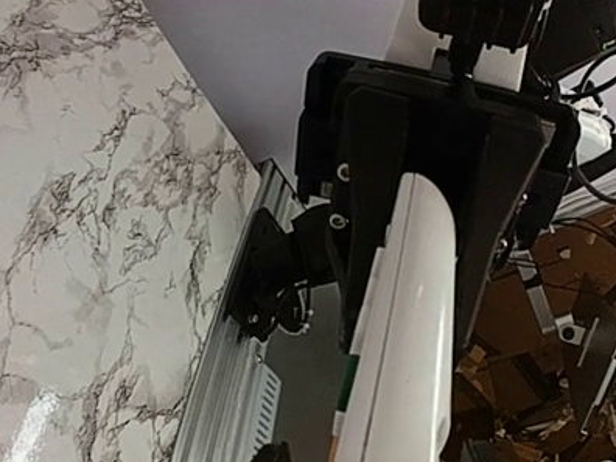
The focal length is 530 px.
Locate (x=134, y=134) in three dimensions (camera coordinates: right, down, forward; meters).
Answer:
(-0.191, -0.102, 0.548)

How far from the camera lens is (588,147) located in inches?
16.47

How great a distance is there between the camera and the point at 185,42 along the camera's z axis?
700mm

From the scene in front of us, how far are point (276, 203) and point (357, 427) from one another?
71.9 centimetres

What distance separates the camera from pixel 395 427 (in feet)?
0.26

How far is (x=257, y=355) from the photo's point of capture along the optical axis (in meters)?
0.60

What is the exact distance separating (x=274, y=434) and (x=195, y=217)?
264 mm

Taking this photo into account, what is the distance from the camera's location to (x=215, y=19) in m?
0.68

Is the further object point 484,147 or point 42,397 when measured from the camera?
point 42,397

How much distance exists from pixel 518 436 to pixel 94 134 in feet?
11.08

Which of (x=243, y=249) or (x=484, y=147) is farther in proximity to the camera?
(x=243, y=249)

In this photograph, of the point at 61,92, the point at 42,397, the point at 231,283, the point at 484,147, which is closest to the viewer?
the point at 484,147

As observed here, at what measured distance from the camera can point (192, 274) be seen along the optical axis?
55.7 cm

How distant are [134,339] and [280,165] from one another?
1.419ft

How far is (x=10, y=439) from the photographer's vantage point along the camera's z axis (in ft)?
1.00

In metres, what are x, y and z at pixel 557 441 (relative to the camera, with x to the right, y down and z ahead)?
(1.670, 1.480, 3.137)

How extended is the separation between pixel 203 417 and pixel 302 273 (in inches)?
8.34

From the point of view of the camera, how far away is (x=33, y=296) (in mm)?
368

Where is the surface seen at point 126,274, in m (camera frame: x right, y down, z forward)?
(-0.169, 0.042, 0.470)

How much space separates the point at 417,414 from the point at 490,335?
8.906 feet

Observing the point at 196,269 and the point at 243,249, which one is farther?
the point at 243,249

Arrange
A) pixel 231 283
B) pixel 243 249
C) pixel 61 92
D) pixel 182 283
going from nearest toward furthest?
pixel 61 92 → pixel 182 283 → pixel 231 283 → pixel 243 249

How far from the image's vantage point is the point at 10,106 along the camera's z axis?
39.9cm
